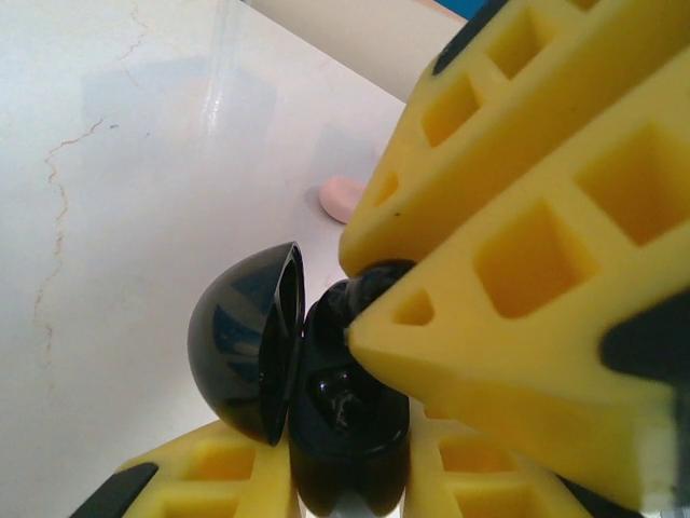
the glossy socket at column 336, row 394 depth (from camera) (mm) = 71
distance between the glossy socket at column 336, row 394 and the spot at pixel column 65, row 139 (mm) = 325
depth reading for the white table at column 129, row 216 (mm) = 277
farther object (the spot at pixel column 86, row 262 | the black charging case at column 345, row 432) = spot at pixel column 86, row 262
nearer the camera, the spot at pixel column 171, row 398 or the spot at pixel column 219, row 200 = spot at pixel column 171, row 398
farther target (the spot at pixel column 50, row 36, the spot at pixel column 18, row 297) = spot at pixel column 50, row 36
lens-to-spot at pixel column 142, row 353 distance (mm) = 216
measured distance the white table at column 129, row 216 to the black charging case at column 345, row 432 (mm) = 260
